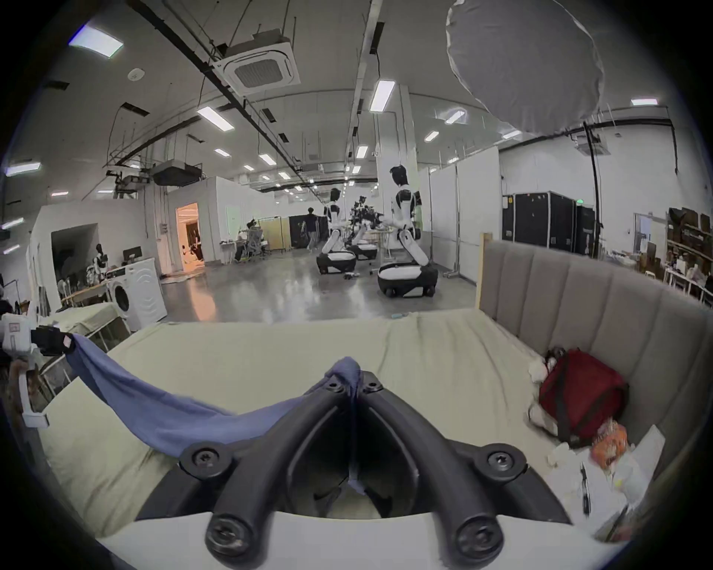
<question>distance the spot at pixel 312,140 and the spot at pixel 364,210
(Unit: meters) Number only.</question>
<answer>7.5</answer>
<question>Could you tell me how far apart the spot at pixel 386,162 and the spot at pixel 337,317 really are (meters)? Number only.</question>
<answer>4.9</answer>
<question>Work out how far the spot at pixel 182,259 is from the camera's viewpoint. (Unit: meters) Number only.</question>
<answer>5.8</answer>
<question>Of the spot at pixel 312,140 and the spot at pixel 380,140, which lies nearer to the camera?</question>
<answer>spot at pixel 380,140</answer>
